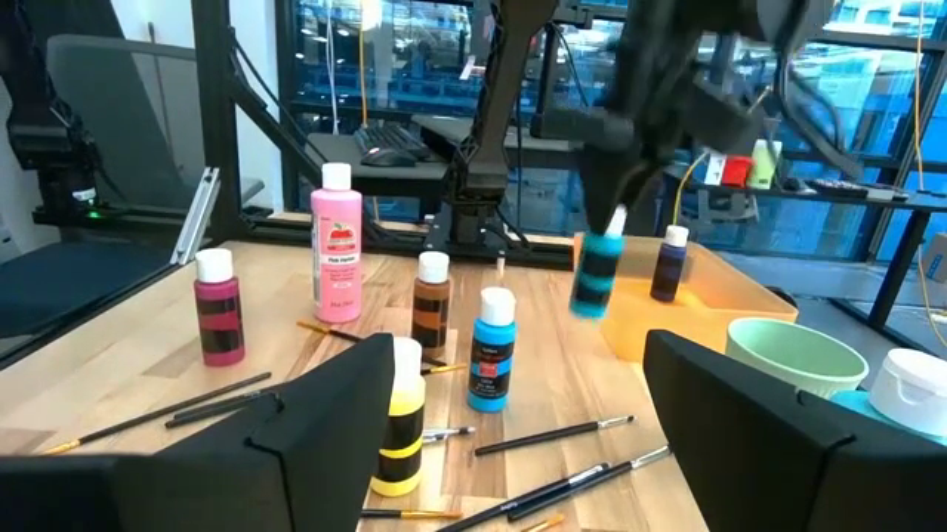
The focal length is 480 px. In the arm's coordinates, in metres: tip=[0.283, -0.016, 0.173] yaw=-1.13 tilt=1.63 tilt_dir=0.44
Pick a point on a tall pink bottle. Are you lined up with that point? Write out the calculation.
Tall pink bottle: at (336, 200)
Spot straight below the gripper: below the image
Gap right in the image ~ -0.148 m
Gap up in the image ~ 0.363 m
Image right, in the arm's axes = (cos(yaw), sin(yaw)) = (cos(-1.13), sin(-1.13)) = (0.427, -0.904)
Image up, in the arm's axes = (-sin(yaw), cos(yaw)) = (0.904, 0.427)
Move = gap right * image right + gap up * image up = -0.148 * (0.427, -0.904) + 0.363 * (0.904, 0.427) = (0.265, 0.289) m
Goal = tip + move = (0.283, -0.016) + (0.265, 0.289) = (0.548, 0.273) m
Length of the move = sqrt(0.265**2 + 0.289**2) = 0.392 m
Lined up (within 0.02 m)? 0.392 >= 0.02, so no
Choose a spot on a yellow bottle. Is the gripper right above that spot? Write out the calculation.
Yellow bottle: at (395, 479)
Spot straight below the gripper: below the image
Gap right in the image ~ -0.049 m
Gap up in the image ~ 0.145 m
Image right, in the arm's axes = (cos(yaw), sin(yaw)) = (cos(-1.13), sin(-1.13)) = (0.427, -0.904)
Image up, in the arm's axes = (-sin(yaw), cos(yaw)) = (0.904, 0.427)
Move = gap right * image right + gap up * image up = -0.049 * (0.427, -0.904) + 0.145 * (0.904, 0.427) = (0.110, 0.106) m
Goal = tip + move = (0.283, -0.016) + (0.110, 0.106) = (0.393, 0.090) m
Length of the move = sqrt(0.110**2 + 0.106**2) = 0.153 m
Lined up (within 0.02 m)? 0.153 >= 0.02, so no
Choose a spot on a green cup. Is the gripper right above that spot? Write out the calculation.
Green cup: at (777, 346)
Spot straight below the gripper: below the image
Gap right in the image ~ 0.217 m
Gap up in the image ~ 0.218 m
Image right, in the arm's axes = (cos(yaw), sin(yaw)) = (cos(-1.13), sin(-1.13)) = (0.427, -0.904)
Image up, in the arm's axes = (-sin(yaw), cos(yaw)) = (0.904, 0.427)
Move = gap right * image right + gap up * image up = 0.217 * (0.427, -0.904) + 0.218 * (0.904, 0.427) = (0.290, -0.103) m
Goal = tip + move = (0.283, -0.016) + (0.290, -0.103) = (0.573, -0.119) m
Length of the move = sqrt(0.290**2 + (-0.103)**2) = 0.308 m
Lined up (within 0.02 m)? 0.308 >= 0.02, so no
